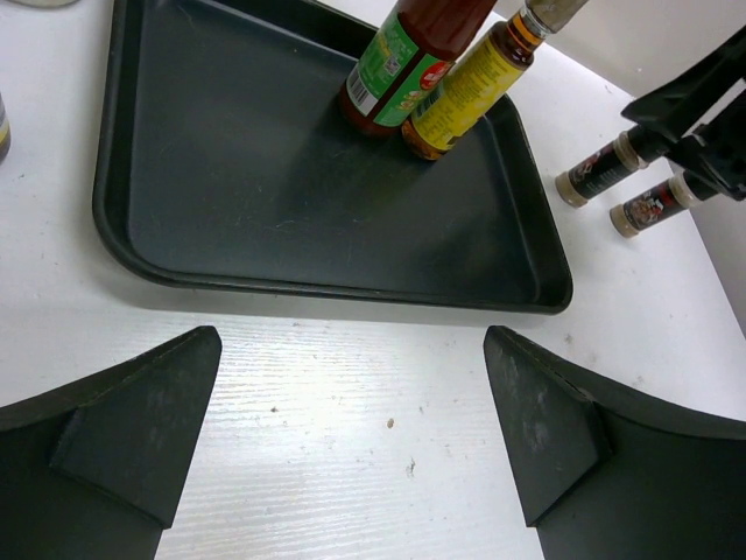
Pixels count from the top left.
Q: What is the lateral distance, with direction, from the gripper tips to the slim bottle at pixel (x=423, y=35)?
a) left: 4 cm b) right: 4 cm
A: b)
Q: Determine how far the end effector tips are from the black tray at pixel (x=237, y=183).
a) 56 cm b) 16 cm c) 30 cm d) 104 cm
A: b)
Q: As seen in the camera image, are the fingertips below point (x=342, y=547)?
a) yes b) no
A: b)
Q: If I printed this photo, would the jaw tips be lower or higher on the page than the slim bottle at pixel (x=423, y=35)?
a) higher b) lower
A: b)
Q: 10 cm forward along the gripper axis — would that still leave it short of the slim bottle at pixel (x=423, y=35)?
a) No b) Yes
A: b)
